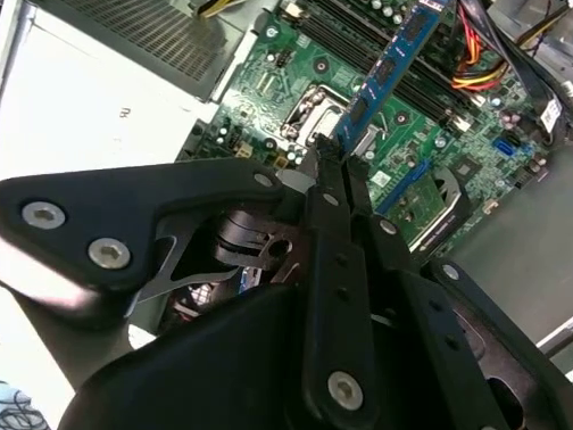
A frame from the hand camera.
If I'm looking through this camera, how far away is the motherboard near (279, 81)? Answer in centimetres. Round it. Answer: Maybe 34 cm.
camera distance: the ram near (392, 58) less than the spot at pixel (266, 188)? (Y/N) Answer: N
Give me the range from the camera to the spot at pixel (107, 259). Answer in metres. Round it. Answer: Roughly 0.07 m from the viewpoint.
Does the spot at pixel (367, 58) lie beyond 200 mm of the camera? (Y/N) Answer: Y
